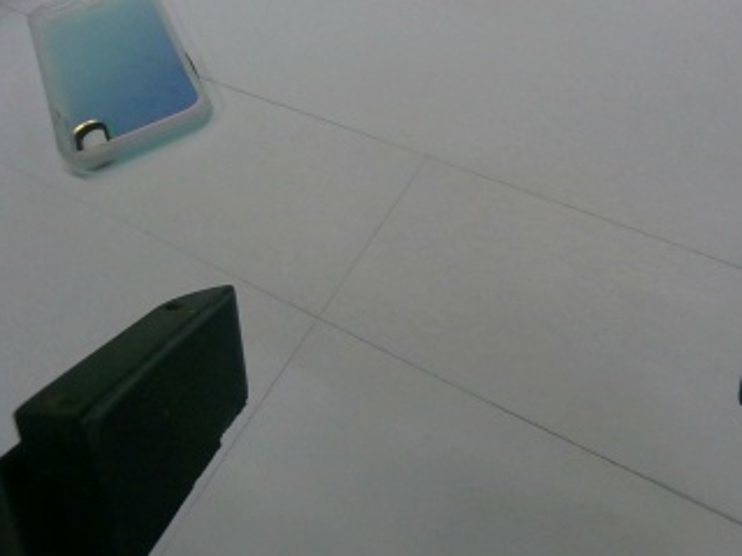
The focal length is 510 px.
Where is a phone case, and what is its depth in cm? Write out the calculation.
Position in the image: (126, 98)
Opposite edges: (48, 96), (177, 43)
Size in pixels = √((177 - 48)² + (96 - 43)²) = 139 px
Actual size ≈ 7.5 cm
Distance from the camera = focal length × actual size / size in pixels = 510 × 7.5 / 139 = 27.5 cm
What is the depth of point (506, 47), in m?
0.271
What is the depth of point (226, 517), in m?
0.172
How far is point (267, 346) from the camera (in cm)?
20.0
